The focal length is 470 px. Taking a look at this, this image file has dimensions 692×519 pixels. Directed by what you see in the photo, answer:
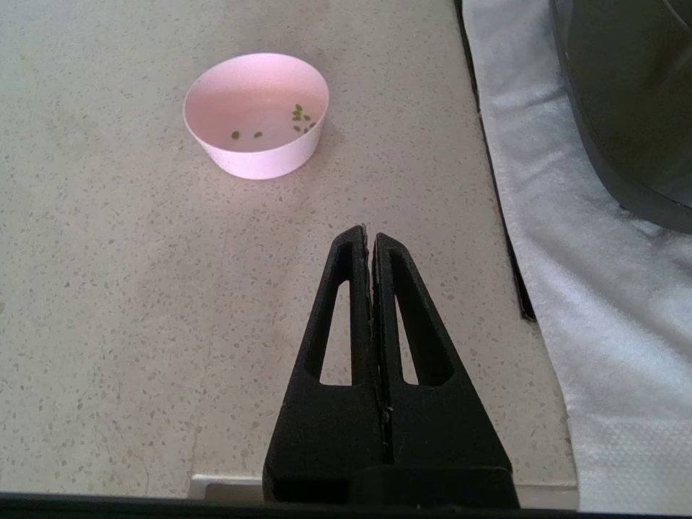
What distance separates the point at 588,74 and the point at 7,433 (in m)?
0.410

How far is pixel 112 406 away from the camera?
0.281 m

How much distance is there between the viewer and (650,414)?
0.286 meters

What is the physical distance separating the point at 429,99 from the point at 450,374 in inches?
15.39

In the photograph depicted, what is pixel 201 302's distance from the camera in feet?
1.049

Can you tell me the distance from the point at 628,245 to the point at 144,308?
0.341m

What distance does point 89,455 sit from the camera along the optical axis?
0.266 meters

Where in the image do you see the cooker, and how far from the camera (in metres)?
[663,108], 0.263 metres

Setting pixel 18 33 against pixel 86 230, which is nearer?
pixel 86 230

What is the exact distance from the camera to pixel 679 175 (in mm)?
283

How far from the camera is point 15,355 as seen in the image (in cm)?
29.7

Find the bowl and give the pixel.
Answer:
(256, 115)

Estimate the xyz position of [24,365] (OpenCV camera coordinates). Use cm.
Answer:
(-21.0, 6.9, 29.3)

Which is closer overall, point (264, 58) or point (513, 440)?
point (513, 440)

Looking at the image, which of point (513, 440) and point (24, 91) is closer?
point (513, 440)

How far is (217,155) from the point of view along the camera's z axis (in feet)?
1.125

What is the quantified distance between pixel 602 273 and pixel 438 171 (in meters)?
0.142

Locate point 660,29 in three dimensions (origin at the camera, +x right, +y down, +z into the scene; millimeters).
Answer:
(156, -115, 245)

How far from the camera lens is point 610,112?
28.4 centimetres
